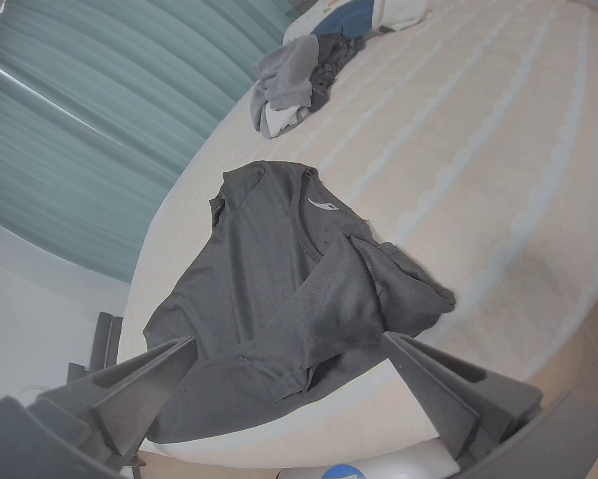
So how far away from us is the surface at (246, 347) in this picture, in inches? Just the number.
8.4

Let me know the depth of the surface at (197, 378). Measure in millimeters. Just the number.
251

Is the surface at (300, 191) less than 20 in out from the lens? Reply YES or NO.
YES

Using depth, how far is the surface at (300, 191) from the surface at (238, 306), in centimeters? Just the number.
17.7

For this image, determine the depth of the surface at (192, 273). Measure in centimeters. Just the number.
39.9

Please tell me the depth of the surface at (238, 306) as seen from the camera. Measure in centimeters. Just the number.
25.6

